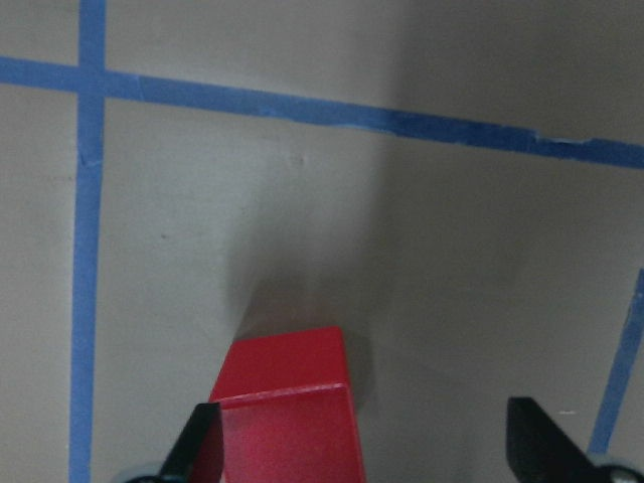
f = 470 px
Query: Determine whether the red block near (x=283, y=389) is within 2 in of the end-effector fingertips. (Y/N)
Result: Y
